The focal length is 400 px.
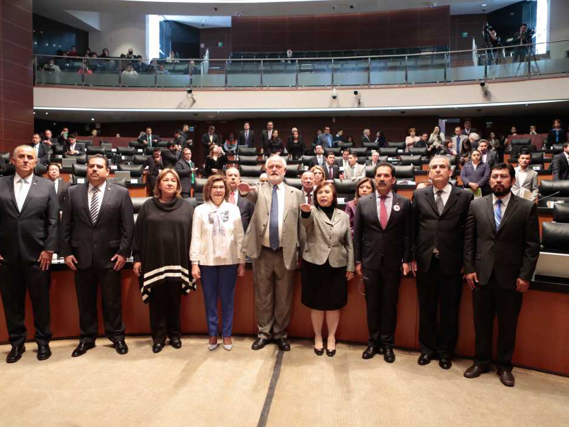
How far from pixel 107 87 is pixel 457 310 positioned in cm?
1338

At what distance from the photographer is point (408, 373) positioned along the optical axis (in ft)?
9.32

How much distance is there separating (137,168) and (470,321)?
267 inches

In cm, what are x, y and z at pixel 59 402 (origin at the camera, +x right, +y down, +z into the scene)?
(-134, 112, 238)

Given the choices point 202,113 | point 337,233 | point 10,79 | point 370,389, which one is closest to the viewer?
point 370,389

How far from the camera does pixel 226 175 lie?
3.93m

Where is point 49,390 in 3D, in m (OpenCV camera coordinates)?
(-1.48, 1.12, 2.51)

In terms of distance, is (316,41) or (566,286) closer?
(566,286)

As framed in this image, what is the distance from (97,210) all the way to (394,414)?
2.47 meters

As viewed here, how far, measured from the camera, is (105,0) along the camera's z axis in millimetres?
13874

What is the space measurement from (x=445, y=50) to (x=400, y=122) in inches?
115

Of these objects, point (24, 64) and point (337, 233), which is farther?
point (24, 64)

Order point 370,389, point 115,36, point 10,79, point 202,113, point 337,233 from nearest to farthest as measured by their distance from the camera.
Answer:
point 370,389 → point 337,233 → point 10,79 → point 202,113 → point 115,36

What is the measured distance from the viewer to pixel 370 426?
219 centimetres

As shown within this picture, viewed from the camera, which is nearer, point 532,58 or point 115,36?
point 532,58

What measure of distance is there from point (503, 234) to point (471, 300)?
2.11ft

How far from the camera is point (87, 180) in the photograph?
321 centimetres

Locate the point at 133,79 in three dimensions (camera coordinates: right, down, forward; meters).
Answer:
(-5.01, -4.44, 13.24)

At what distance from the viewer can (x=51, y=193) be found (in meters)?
3.04

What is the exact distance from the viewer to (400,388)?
2629 mm

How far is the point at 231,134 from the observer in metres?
11.8

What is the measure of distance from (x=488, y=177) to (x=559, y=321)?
3.55 metres

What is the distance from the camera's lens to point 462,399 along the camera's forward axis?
2505 mm
